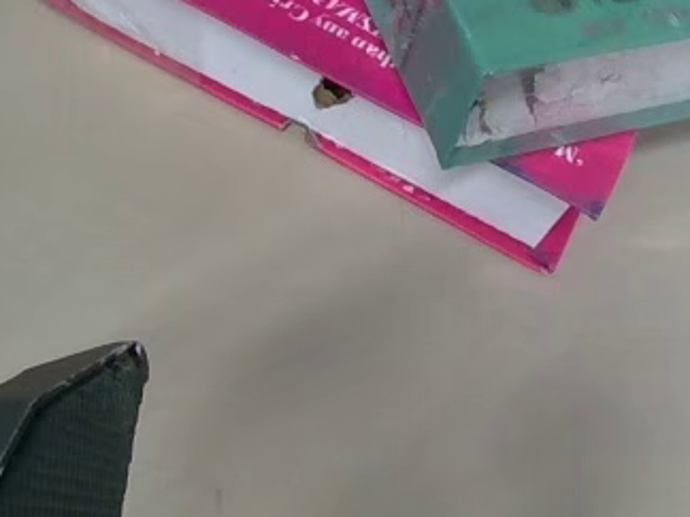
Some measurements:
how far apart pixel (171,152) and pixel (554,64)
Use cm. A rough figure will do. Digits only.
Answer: 8
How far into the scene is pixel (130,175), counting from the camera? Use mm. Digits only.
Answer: 178
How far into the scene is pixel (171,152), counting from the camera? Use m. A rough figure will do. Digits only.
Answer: 0.18
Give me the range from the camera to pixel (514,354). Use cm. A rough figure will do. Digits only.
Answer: 17
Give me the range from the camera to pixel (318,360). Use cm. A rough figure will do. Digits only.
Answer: 16
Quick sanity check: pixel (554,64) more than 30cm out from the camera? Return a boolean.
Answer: false
